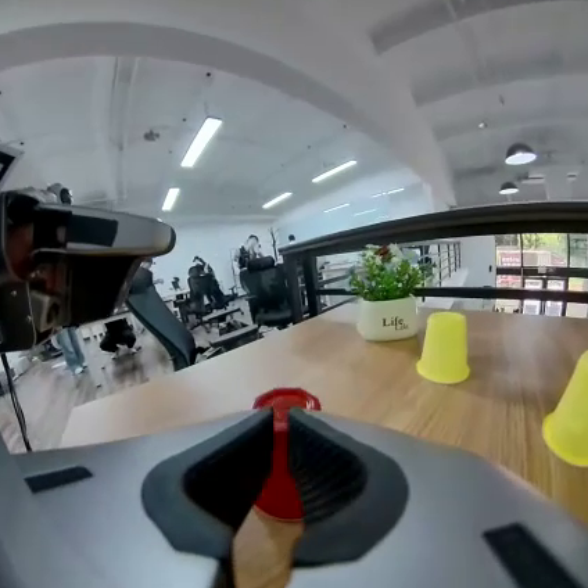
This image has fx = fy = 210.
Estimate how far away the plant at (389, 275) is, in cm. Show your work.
Physical size ≈ 10.0 cm
Edges: (377, 300), (402, 251)
Size in the image = √((402 − 377)² + (300 − 251)²) = 55 px
Distance = focal length × physical size / size in the image = 210 × 10.0 / 55 = 38.2 cm
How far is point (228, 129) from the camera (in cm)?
291.2
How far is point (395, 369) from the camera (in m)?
0.28
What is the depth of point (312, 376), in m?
0.31
